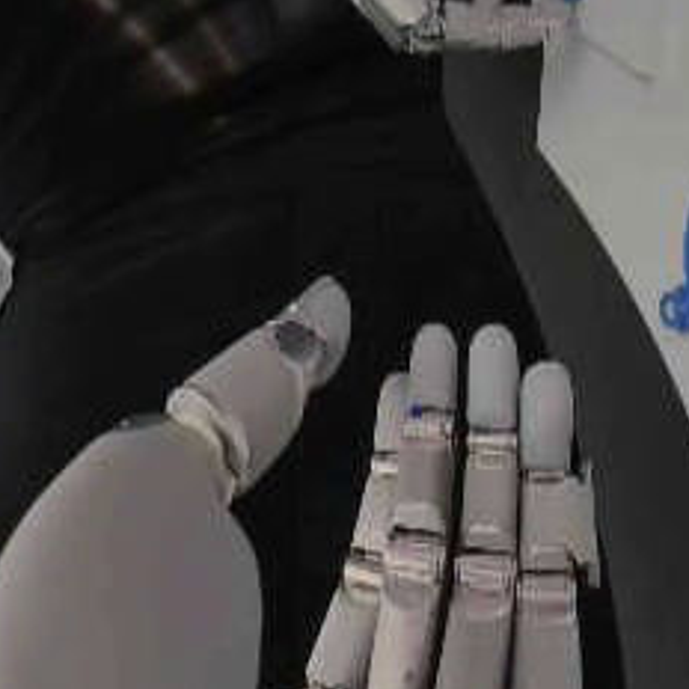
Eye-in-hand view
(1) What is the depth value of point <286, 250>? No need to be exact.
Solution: roughly 95 centimeters
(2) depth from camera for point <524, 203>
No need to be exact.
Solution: roughly 44 centimeters
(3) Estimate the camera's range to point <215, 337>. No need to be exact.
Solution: roughly 88 centimeters
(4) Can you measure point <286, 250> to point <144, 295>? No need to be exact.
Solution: roughly 40 centimeters
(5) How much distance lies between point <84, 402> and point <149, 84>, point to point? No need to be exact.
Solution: roughly 75 centimeters
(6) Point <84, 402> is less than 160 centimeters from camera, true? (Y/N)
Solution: Y
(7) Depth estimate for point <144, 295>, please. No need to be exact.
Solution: roughly 101 centimeters
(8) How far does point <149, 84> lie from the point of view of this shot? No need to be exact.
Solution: roughly 104 centimeters
